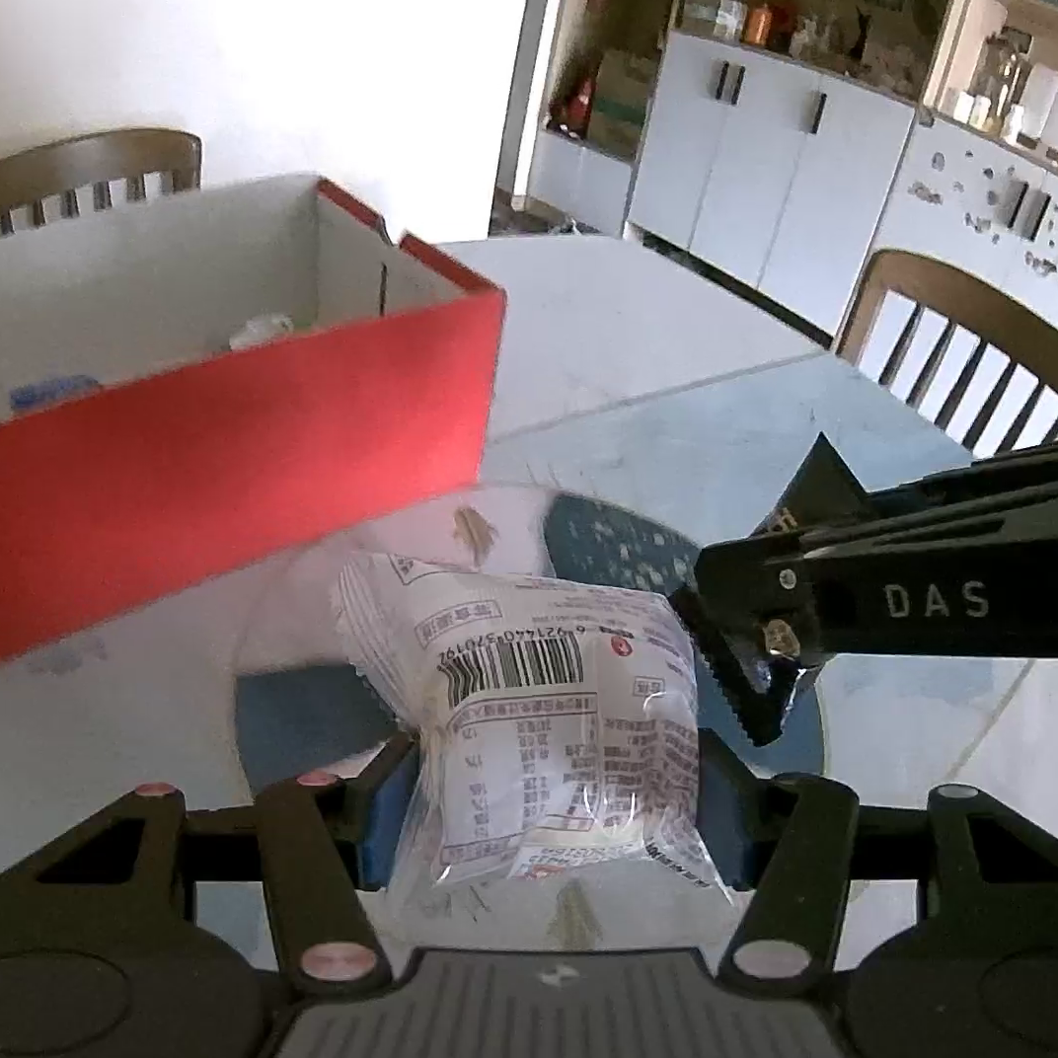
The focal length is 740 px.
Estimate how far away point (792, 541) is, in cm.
17.6
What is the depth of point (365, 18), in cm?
93.0
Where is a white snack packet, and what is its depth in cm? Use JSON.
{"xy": [550, 700], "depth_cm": 12.6}
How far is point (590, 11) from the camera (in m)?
2.443
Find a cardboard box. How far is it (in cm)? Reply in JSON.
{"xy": [7, 530], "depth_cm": 21.2}
